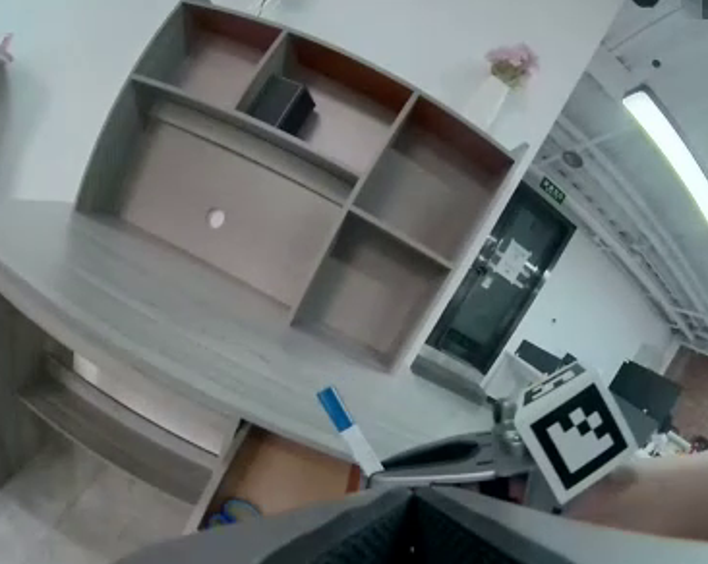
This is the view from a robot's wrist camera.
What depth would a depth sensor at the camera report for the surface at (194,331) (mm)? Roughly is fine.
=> around 331 mm
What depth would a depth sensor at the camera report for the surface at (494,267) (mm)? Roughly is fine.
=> around 2905 mm
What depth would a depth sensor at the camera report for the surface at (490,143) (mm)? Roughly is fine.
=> around 457 mm
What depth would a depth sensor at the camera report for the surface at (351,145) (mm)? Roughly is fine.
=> around 573 mm
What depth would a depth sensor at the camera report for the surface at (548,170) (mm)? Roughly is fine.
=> around 2340 mm
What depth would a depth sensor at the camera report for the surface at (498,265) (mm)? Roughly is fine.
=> around 2898 mm
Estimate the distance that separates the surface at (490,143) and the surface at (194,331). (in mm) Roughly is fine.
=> around 520 mm
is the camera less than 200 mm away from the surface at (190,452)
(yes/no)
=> no
